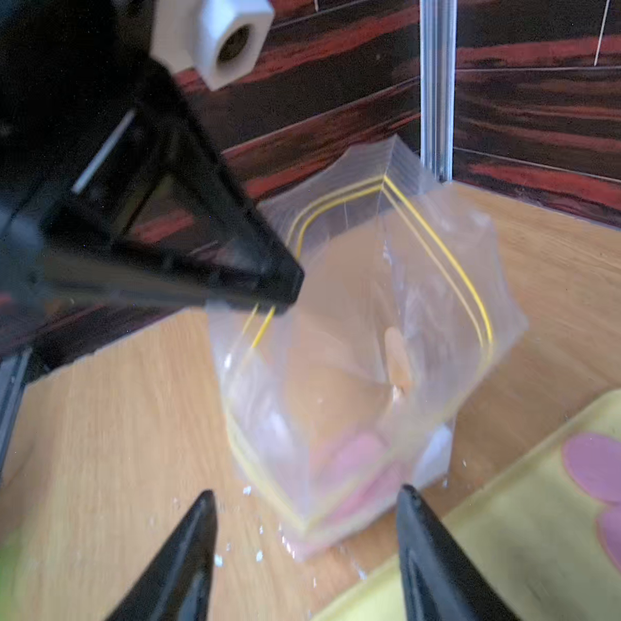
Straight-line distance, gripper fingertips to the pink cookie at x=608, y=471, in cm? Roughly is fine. 24
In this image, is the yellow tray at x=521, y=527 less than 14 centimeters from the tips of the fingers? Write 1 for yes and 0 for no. 0
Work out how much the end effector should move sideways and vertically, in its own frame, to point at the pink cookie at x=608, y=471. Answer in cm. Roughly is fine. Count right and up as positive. [20, -10]
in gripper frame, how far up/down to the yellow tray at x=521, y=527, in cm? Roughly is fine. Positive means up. -12
